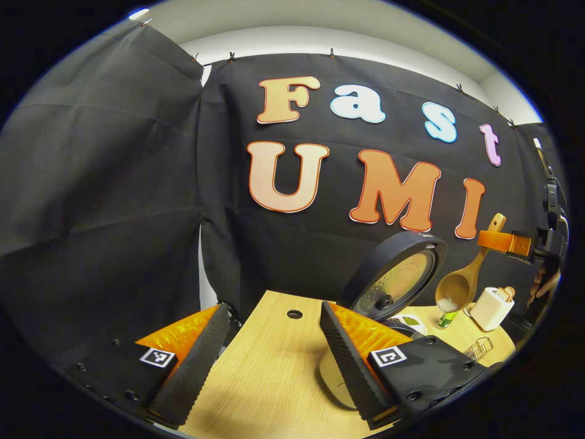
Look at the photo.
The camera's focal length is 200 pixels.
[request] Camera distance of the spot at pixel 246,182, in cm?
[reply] 84.3 centimetres or so.
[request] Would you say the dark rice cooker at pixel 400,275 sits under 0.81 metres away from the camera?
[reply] Yes
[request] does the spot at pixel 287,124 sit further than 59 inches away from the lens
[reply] No
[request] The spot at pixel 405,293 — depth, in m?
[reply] It's roughly 0.371 metres from the lens.
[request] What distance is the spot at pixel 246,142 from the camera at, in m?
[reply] The spot at pixel 246,142 sits about 0.792 metres away.
